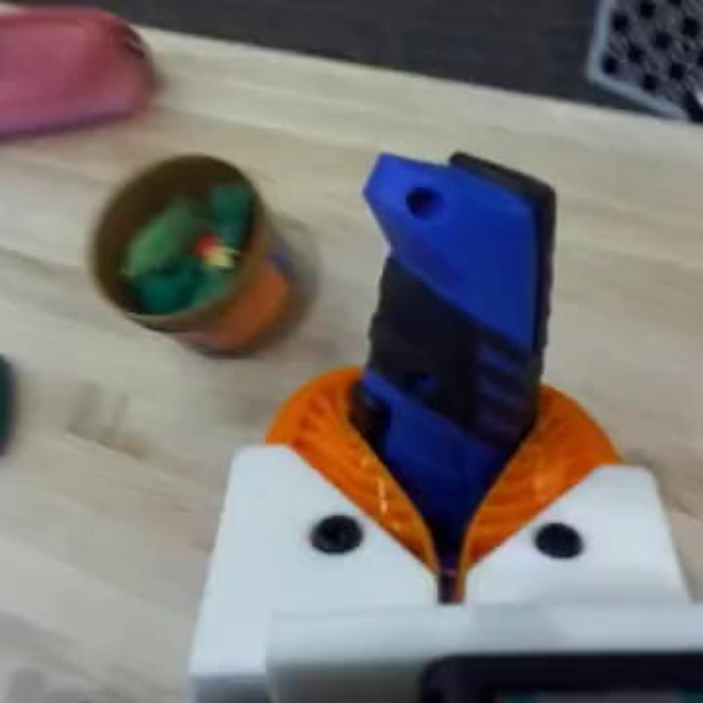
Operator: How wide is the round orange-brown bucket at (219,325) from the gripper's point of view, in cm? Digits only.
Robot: 15.3
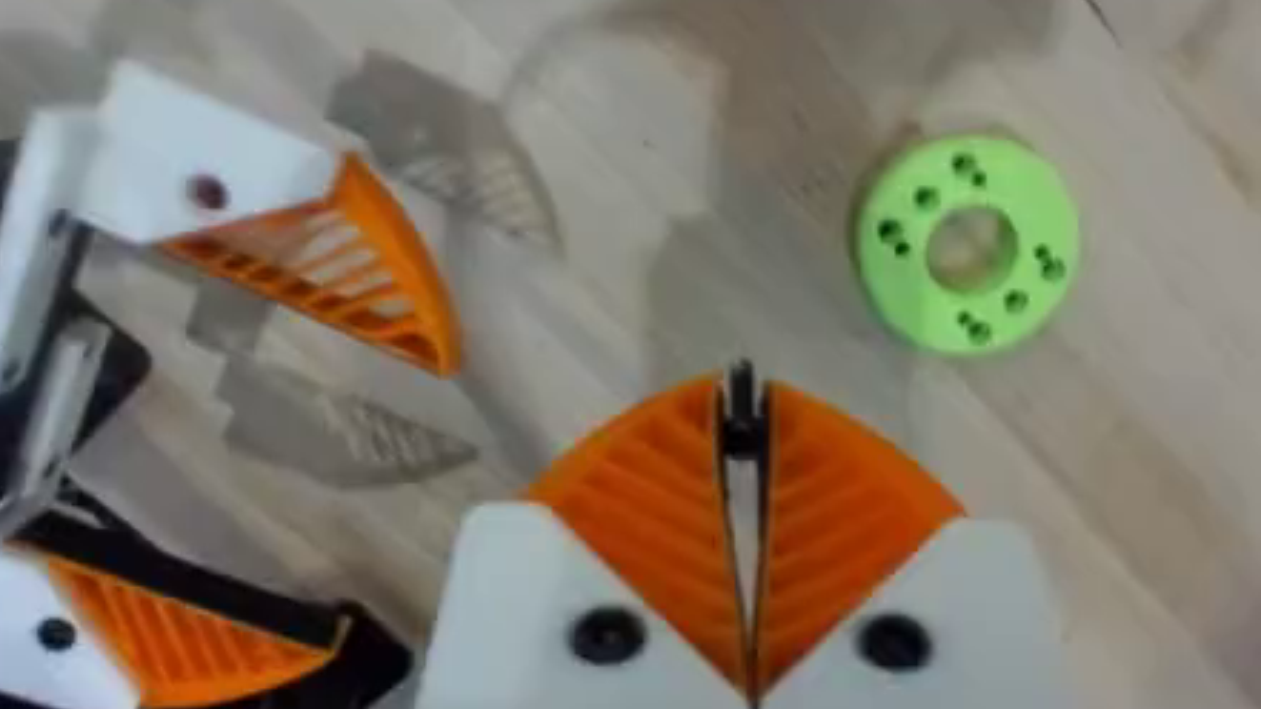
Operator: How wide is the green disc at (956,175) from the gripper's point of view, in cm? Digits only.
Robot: 8.8
